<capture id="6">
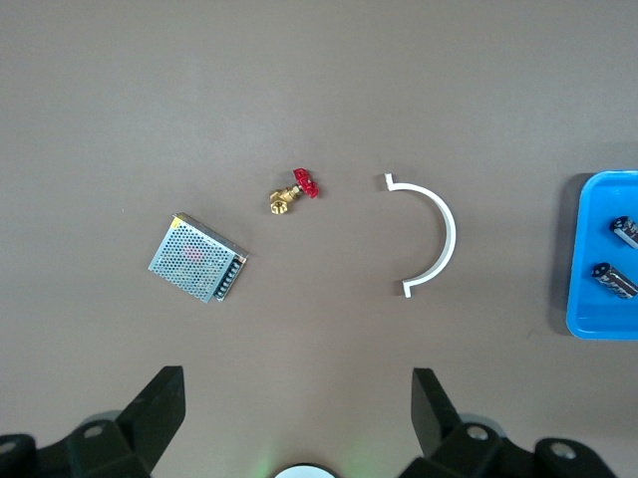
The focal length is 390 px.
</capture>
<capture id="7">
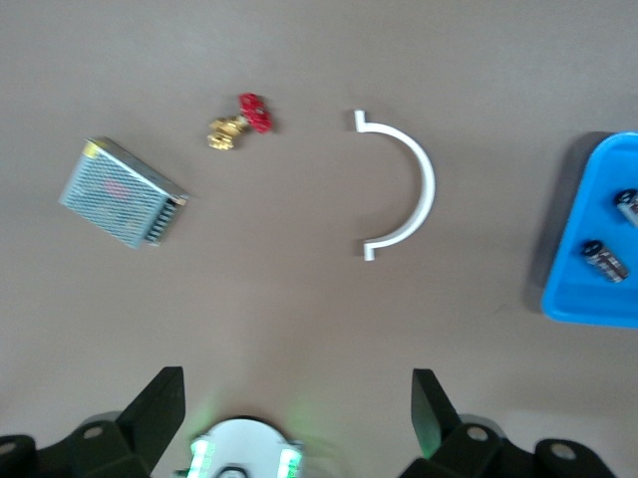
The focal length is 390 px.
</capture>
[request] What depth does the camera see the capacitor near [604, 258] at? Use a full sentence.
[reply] Along the camera's viewing axis, the capacitor near [604, 258] is 20.2in out.
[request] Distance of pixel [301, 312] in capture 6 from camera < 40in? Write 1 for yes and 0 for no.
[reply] 1
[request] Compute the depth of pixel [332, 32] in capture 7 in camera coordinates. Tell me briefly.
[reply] Pixel [332, 32] in capture 7 lies at roughly 17.8in from the camera.
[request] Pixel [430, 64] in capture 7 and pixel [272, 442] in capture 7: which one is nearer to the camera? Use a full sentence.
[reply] Of pixel [430, 64] in capture 7 and pixel [272, 442] in capture 7, the shallower in depth is pixel [430, 64] in capture 7.
